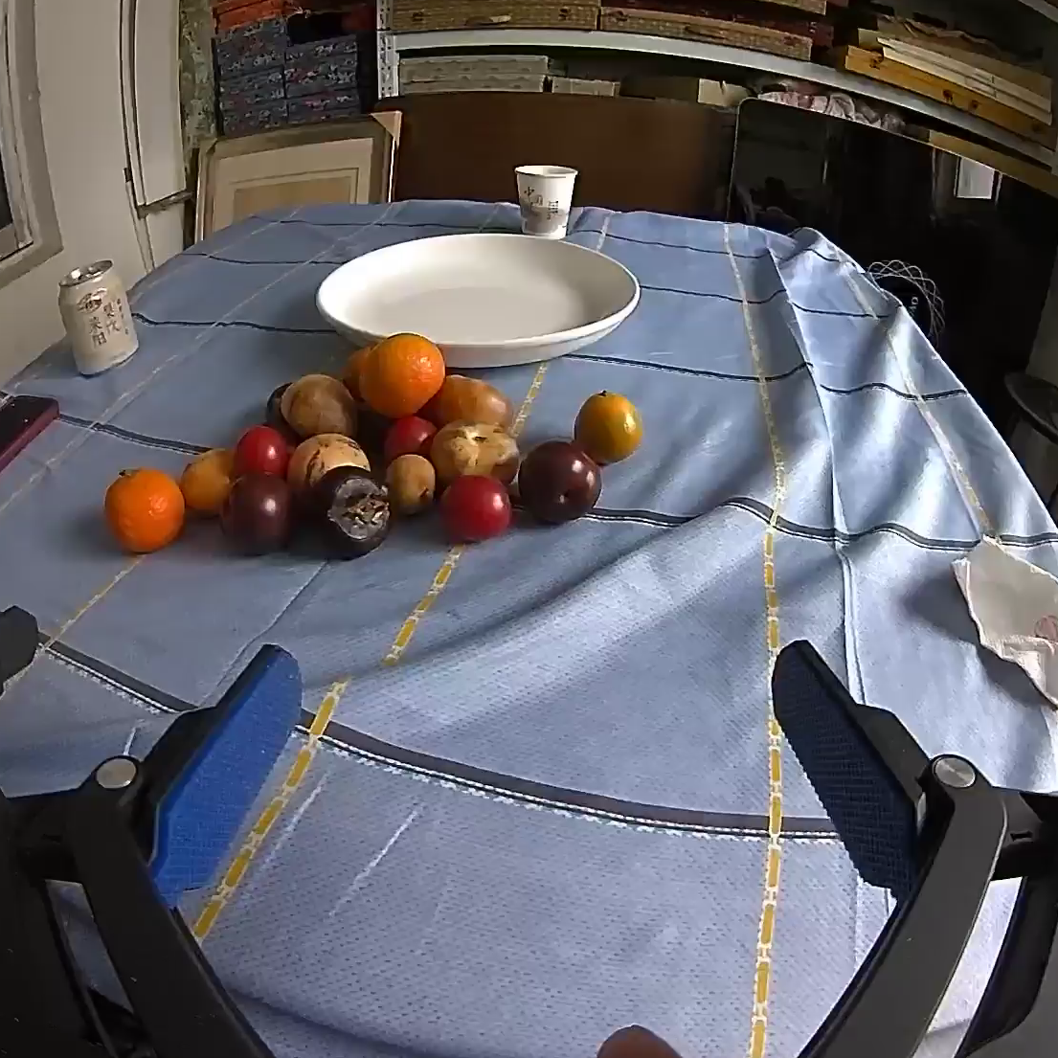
In image pixels, stepping by dx = x of the orange fruit located at (144, 502) minus x of the small red fruit located at (474, 506) moves you which way, right or left? Answer: Left
With the gripper at the image centre, which of its sides is more likely to bump the orange fruit located at (144, 502), right or left? Answer: Left
If a flash went off at the camera, which object would its light reach first, the small red fruit located at (474, 506) or the paper cup? Answer: The small red fruit
With y measured upward from the image's bottom edge, which of the small red fruit located at (474, 506) or the paper cup comes first when sorting by y descending? Answer: The paper cup
